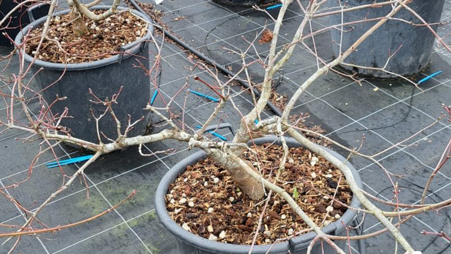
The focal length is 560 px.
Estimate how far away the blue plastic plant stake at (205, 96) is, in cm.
416.4
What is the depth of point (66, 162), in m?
3.633
